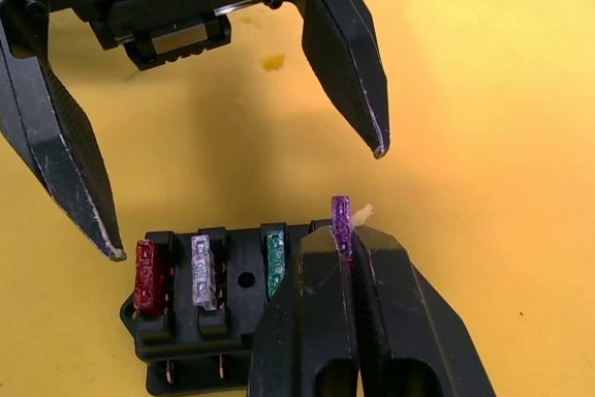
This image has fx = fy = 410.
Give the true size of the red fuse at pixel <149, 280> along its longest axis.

Somewhere around 2.0 cm.

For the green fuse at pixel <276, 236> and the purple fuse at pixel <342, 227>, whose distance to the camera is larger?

The green fuse.

